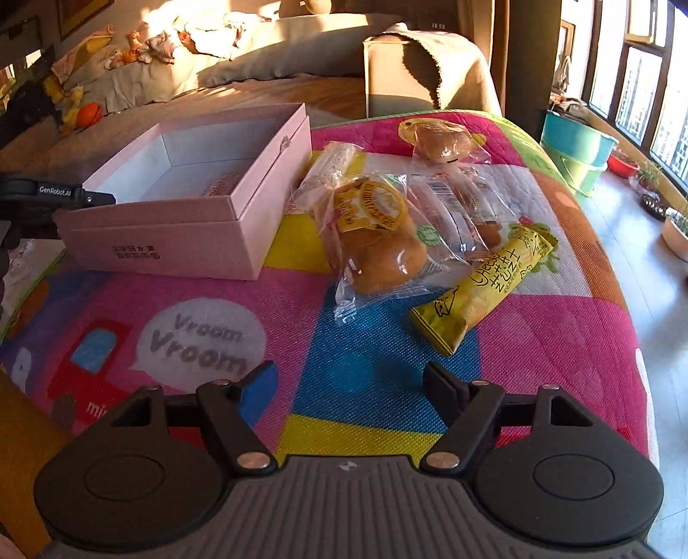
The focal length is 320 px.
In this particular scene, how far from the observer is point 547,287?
0.195 meters

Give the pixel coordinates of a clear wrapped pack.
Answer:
(456, 207)

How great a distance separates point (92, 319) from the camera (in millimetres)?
187

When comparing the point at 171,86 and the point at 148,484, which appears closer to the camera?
the point at 148,484

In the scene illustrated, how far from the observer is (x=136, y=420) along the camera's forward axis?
0.227ft

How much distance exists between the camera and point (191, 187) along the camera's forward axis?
0.309 m

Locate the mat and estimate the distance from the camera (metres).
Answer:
(194, 336), 0.182 metres

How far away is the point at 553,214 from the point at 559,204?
0.095ft

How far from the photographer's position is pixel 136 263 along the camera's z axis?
0.213 m

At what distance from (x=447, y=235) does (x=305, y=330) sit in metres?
0.124

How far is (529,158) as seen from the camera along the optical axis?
0.337 m

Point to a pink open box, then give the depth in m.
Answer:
(181, 224), 0.183 m

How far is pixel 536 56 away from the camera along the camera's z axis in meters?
0.769

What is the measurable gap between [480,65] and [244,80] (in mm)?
1055

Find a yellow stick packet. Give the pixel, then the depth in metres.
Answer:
(486, 284), 0.181 metres

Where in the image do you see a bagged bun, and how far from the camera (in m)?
(379, 241), 0.171 m

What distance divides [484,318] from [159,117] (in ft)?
3.879

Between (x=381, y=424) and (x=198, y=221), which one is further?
(x=198, y=221)

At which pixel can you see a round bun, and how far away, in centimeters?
(443, 138), 29.3 centimeters

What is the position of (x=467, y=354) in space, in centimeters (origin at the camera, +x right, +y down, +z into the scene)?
(6.5, 3.6, 16.8)

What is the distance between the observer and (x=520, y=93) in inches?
35.48

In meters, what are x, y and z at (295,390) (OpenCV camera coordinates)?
(-0.028, 0.052, 0.158)

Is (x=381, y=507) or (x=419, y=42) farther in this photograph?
(x=419, y=42)
